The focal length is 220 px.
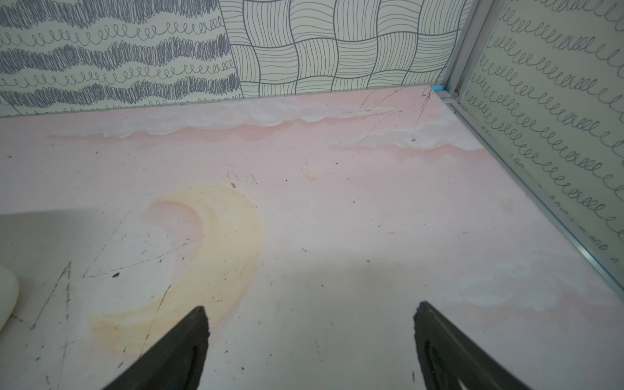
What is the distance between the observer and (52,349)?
155mm

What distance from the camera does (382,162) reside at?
0.867 feet

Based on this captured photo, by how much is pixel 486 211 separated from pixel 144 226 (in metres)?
0.34

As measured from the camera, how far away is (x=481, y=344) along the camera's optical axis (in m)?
0.15

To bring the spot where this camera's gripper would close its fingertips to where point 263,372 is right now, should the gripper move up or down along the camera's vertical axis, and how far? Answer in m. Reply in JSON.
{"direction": "down", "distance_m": 0.060}

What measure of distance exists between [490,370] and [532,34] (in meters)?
0.41

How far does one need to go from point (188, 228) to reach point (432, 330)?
214 millimetres

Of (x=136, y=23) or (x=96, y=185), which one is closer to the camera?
(x=96, y=185)

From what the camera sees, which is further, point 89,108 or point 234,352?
point 89,108

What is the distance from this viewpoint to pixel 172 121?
34.2 cm

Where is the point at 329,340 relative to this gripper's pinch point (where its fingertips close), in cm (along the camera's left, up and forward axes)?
(-1.4, -4.7, 5.8)

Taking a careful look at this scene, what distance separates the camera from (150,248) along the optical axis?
203 millimetres

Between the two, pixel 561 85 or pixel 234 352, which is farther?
pixel 561 85

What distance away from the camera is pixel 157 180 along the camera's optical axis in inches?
10.24

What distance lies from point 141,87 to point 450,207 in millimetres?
506

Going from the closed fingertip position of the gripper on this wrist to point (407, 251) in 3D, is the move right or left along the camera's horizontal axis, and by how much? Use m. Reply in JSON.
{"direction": "right", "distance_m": 0.086}

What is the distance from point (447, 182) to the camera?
0.24 meters

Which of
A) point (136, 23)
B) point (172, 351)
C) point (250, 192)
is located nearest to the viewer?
point (172, 351)

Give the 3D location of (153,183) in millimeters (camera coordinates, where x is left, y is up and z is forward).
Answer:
(182, 8, 257)

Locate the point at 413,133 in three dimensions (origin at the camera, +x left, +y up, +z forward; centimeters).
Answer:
(-14.2, 7.3, 29.7)

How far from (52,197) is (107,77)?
0.23 meters

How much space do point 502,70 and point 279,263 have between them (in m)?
0.42

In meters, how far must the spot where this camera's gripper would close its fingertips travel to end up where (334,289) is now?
0.09

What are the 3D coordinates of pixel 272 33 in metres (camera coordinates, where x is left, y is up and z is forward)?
(0.057, 0.232, 0.345)

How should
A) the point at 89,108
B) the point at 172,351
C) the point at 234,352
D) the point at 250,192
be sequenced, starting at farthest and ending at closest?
the point at 89,108, the point at 250,192, the point at 234,352, the point at 172,351

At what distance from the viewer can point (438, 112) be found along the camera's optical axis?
326 millimetres

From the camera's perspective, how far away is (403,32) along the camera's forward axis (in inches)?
14.09
